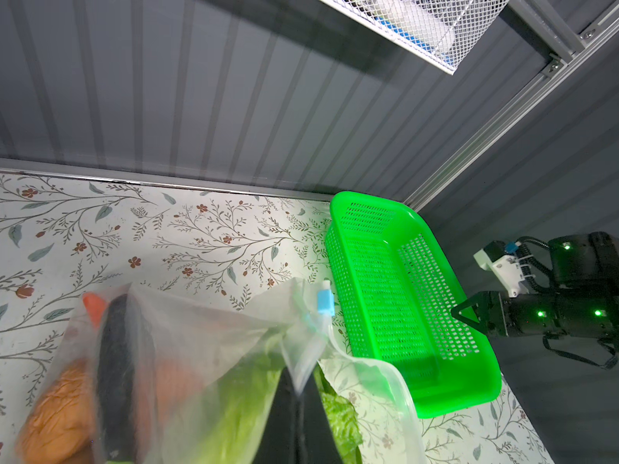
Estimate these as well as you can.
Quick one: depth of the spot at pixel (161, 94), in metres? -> 0.386m or so.
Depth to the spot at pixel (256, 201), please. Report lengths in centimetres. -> 54.7cm from the camera.
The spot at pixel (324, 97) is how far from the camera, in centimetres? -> Approximately 47.6cm.
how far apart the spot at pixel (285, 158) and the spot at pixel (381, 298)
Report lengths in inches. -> Somewhere around 13.7in.
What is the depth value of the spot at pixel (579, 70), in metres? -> It's roughly 0.557m from the lens.
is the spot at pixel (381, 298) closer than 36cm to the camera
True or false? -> false
